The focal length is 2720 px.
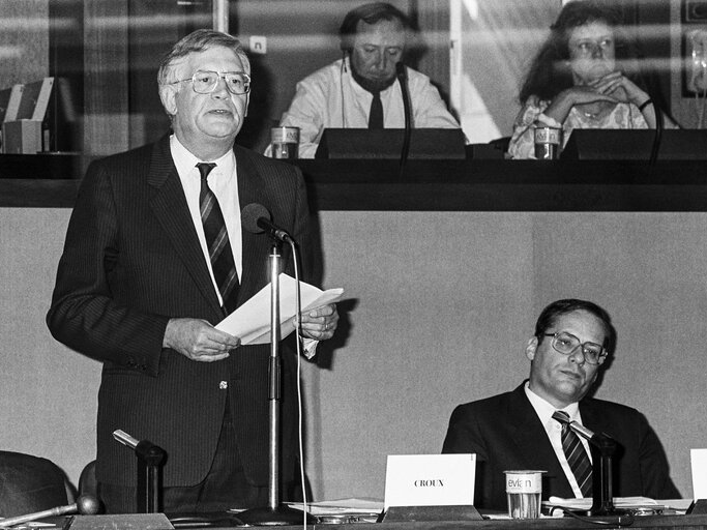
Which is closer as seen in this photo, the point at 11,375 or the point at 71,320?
the point at 71,320

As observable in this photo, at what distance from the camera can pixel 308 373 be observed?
24.2 feet

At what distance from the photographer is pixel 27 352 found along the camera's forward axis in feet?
23.6

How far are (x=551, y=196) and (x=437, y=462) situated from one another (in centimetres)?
356

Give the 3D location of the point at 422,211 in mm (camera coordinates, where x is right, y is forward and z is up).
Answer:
(195, 7646, 150)

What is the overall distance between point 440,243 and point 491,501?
1688mm

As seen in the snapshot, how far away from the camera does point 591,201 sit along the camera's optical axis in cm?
768

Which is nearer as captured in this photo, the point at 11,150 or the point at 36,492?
the point at 36,492

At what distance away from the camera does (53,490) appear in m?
5.27

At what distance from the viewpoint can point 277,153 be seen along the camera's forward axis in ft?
25.4

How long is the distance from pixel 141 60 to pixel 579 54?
191 centimetres

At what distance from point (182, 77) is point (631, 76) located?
15.8ft

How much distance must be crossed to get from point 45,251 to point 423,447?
3.83 feet

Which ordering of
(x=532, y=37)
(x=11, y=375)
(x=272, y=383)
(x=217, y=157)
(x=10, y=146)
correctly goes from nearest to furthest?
(x=272, y=383) → (x=217, y=157) → (x=11, y=375) → (x=10, y=146) → (x=532, y=37)

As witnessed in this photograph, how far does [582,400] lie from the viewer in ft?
21.8

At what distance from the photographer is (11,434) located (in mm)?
7128

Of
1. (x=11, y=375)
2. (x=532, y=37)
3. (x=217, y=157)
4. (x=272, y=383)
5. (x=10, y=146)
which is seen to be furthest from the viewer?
(x=532, y=37)

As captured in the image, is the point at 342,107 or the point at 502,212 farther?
the point at 342,107

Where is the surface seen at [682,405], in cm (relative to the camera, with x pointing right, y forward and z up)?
(92, 764, -39)

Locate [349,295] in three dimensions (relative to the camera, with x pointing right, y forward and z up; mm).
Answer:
(-11, 7531, -85)

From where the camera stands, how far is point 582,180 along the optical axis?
25.0ft

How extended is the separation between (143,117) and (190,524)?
429cm

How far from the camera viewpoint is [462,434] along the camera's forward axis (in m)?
6.20
